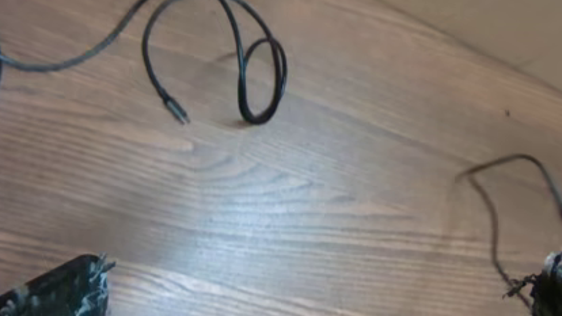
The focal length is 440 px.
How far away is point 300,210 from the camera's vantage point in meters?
0.481

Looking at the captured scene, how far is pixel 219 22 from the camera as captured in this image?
483mm

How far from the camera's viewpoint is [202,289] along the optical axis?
1.445 feet

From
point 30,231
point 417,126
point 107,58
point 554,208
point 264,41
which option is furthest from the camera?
point 554,208

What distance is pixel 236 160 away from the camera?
1.534 ft

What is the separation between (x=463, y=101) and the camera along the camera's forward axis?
573 millimetres

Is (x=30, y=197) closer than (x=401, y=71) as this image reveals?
Yes

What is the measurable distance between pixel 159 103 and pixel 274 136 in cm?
12.3

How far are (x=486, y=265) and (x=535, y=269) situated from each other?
0.086m

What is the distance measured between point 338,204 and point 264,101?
142mm

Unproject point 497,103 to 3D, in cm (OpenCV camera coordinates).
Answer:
(30.7, -7.6, 59.2)

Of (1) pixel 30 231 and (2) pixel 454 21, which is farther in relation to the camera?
(2) pixel 454 21

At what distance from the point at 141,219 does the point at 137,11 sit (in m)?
0.209

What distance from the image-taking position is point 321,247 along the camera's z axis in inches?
19.01

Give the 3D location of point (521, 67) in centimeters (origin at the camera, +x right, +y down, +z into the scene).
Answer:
(35.2, -13.2, 60.3)

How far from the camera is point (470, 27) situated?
55.3 cm

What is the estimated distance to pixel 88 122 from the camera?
0.430 meters

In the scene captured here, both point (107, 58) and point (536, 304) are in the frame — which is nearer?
point (536, 304)

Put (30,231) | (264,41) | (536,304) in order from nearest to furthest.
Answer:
(536,304)
(30,231)
(264,41)

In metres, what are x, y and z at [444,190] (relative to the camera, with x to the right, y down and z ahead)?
(0.207, 0.041, 0.543)

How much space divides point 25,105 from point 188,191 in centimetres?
16.4

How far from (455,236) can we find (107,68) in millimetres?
438

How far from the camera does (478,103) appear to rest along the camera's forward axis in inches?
22.88
